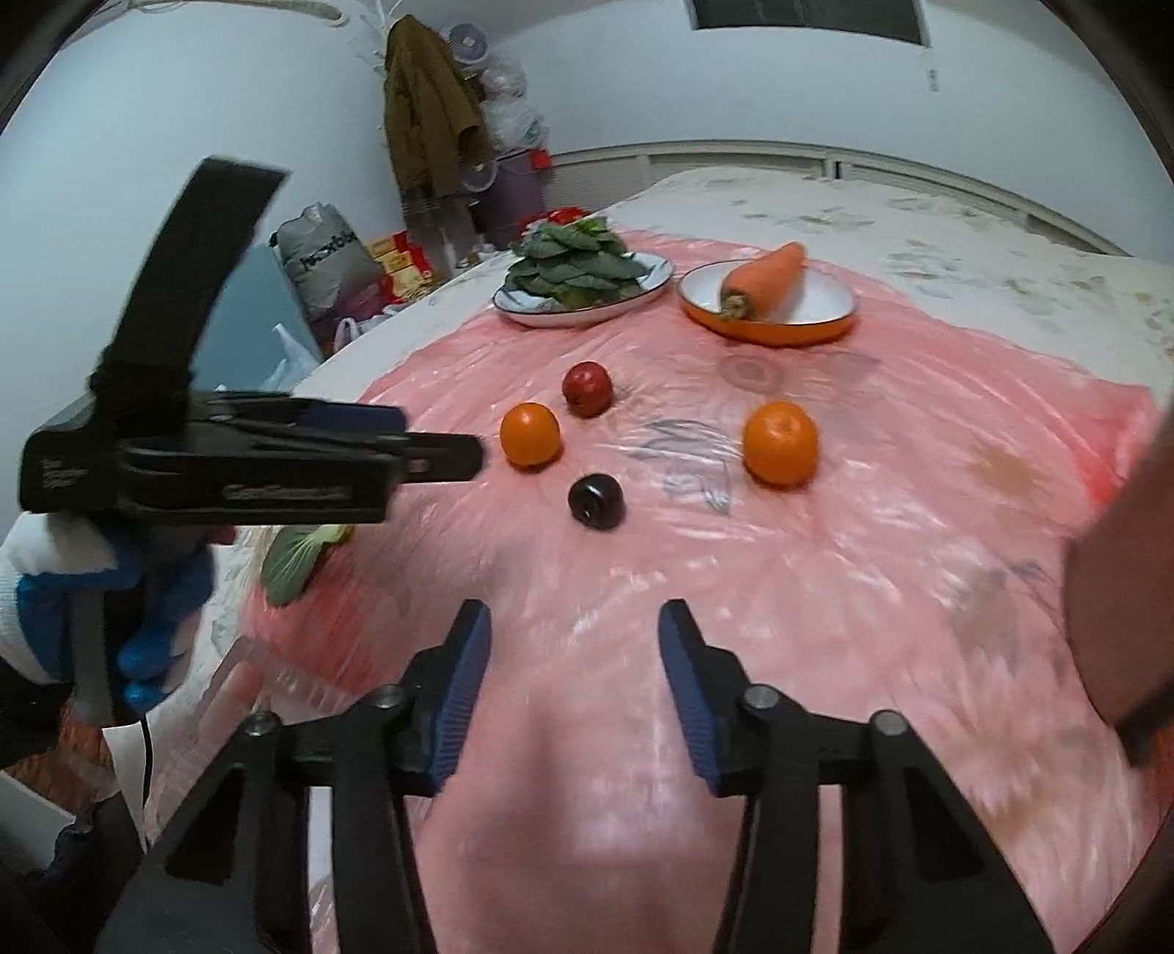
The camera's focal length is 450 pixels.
Question: Which direction, right or left, is a sideways-moving arm going if it passes over the leaf at x=294, y=562 before the plum at x=596, y=501?
Answer: right

Question: To widen the gap between the plum at x=596, y=501 and the leaf at x=294, y=562 by moving only the plum at x=596, y=501, should it be shoved left or right in the image?
Answer: right

